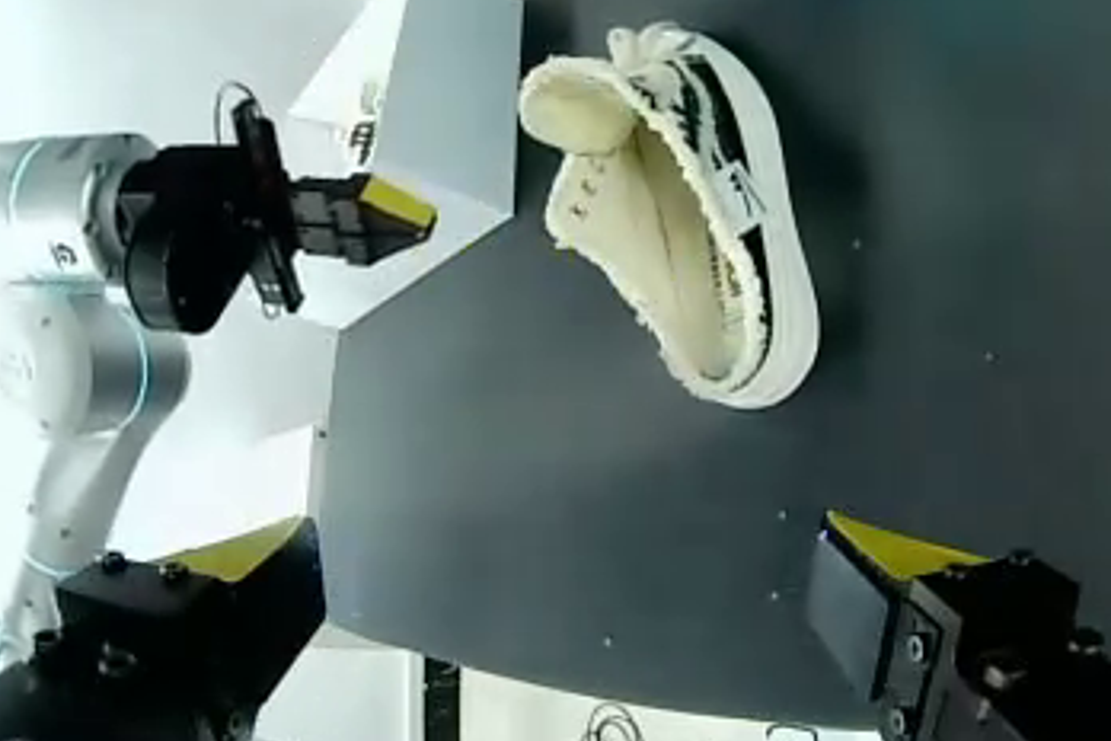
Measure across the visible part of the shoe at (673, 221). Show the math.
Actual size ≈ 12.5 cm
Edges: (562, 248), (785, 196)
Apparent size = √((785 - 562)² + (248 - 196)²) = 229 px
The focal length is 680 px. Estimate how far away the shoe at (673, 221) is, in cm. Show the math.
Distance from the camera = focal length × actual size / apparent size = 680 × 12.5 / 229 = 37.1 cm
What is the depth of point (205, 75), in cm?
163.3
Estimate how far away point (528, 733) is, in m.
1.422
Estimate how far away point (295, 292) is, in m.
0.381
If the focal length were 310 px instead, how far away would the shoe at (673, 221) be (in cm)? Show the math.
Distance from the camera = focal length × actual size / apparent size = 310 × 12.5 / 229 = 16.9 cm
